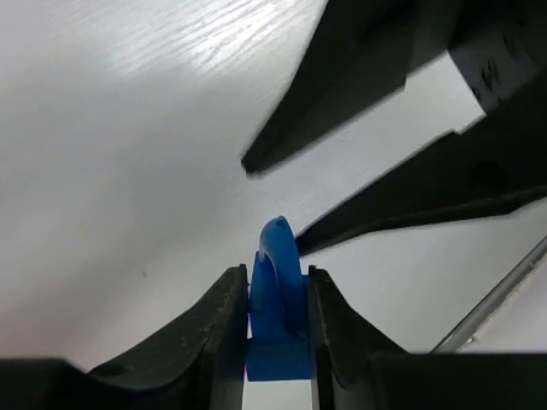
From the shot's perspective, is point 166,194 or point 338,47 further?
point 166,194

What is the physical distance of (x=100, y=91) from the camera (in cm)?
28.6

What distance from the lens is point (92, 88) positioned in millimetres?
284

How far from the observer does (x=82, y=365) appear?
0.295 meters

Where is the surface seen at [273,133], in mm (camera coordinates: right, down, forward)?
(0, -22, 151)

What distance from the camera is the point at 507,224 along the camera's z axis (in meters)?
0.430

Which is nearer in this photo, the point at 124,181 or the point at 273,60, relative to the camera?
the point at 124,181

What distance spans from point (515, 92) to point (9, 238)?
270 mm

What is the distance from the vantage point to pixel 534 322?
449 mm

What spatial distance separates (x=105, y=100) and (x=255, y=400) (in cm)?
22.7

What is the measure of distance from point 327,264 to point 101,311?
159 millimetres

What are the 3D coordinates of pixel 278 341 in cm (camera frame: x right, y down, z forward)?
(0.1, 3.9, 13.5)

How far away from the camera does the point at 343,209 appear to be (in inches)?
5.26

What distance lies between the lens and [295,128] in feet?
0.481

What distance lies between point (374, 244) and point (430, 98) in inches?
4.94

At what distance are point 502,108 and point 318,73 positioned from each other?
0.052 meters

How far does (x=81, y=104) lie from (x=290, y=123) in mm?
182

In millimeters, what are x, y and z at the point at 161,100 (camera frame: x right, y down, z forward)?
(-68, -64, 299)

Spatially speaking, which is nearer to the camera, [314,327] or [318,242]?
[314,327]

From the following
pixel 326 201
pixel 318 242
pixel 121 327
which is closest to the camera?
pixel 318 242

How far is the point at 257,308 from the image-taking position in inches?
5.50

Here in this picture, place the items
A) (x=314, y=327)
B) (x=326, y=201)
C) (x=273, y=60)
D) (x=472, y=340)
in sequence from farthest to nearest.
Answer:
(x=472, y=340) > (x=326, y=201) > (x=273, y=60) > (x=314, y=327)

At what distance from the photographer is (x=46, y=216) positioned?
280mm
